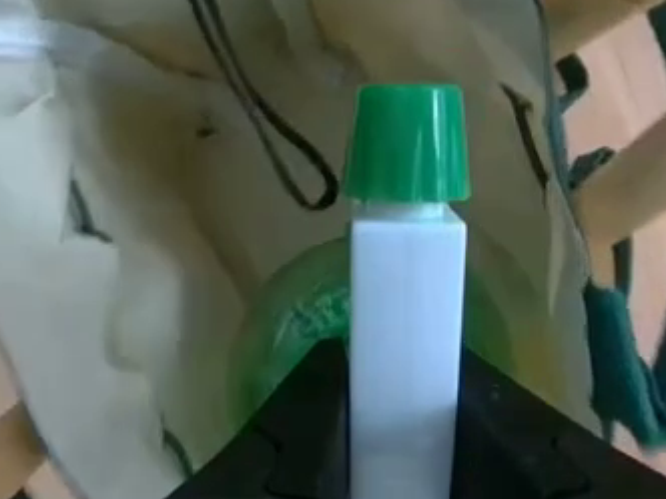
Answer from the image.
Tell me whether the green nozzle cap at (408, 149) has to head closer to the camera or farther from the camera to reach the bag at (287, 9).
farther

Direction check: does moving the bag at (287, 9) to the green nozzle cap at (408, 149) mean going left or right in the image?
right

On the screen, which way vertically is the bag at (287, 9) from the green nozzle cap at (408, 149)? Up or down?
up

